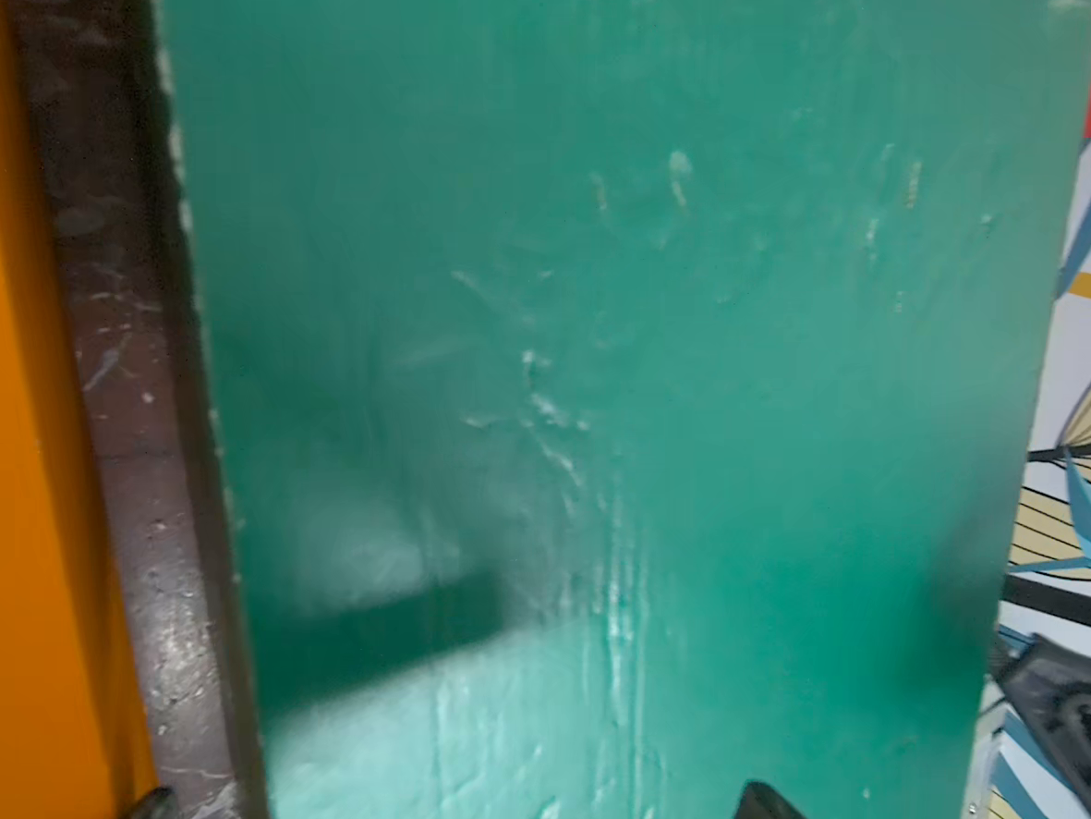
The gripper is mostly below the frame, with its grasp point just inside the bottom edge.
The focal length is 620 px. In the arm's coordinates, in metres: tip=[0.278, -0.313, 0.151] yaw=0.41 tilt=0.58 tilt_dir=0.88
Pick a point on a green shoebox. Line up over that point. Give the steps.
Green shoebox: at (628, 436)
Spot straight below the gripper: (409, 746)
Error right in the picture ≈ 0.046 m
Error up in the picture ≈ 0.048 m
Picture right, in the arm's axes = (cos(yaw), sin(yaw)) = (cos(0.41), sin(0.41)) = (0.917, 0.399)
Picture up, in the arm's axes = (-sin(yaw), cos(yaw)) = (-0.399, 0.917)
Move = error right × picture right + error up × picture up = 0.046 × (0.917, 0.399) + 0.048 × (-0.399, 0.917) = (0.023, 0.062) m
Goal = tip + move = (0.278, -0.313) + (0.023, 0.062) = (0.301, -0.251) m
Length of the move = √(0.023² + 0.062²) = 0.066 m
Already lined up (within 0.02 m)? 0.066 ≥ 0.02, so no
